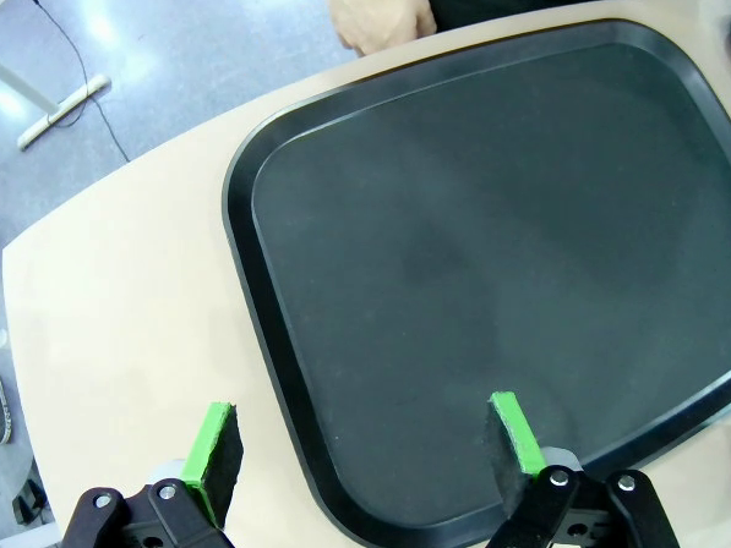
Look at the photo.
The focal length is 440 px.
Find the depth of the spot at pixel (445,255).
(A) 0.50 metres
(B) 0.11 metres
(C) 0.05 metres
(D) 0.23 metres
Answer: (D) 0.23 metres
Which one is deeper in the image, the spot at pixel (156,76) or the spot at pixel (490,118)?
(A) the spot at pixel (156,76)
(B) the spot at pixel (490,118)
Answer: (A) the spot at pixel (156,76)
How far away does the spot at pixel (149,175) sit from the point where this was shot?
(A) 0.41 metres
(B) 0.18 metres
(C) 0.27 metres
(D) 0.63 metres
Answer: (C) 0.27 metres
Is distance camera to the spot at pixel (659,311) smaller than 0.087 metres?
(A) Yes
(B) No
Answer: (B) No
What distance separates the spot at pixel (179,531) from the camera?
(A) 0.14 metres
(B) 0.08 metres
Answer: (B) 0.08 metres
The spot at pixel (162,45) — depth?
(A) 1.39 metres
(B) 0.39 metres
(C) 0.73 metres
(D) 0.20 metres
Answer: (A) 1.39 metres
